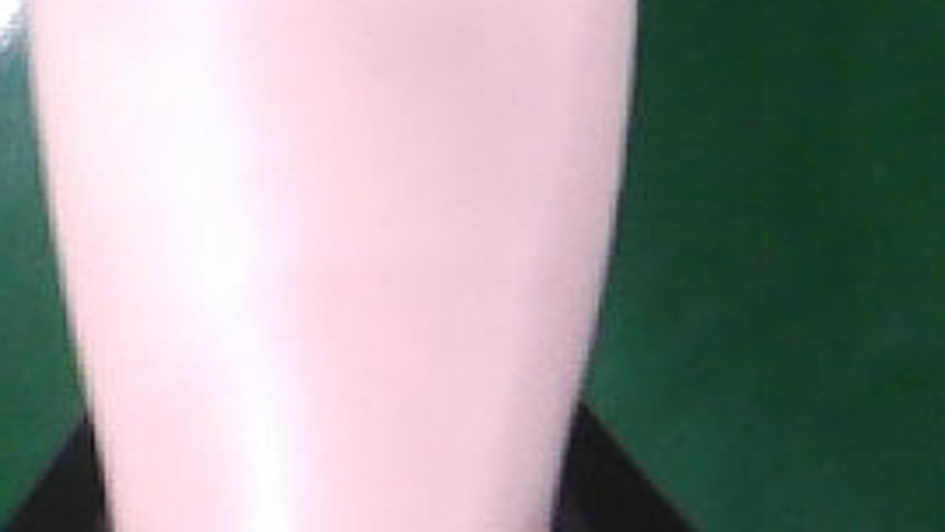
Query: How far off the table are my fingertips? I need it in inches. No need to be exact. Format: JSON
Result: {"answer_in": 5}
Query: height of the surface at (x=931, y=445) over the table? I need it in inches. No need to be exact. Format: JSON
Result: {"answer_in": 0}
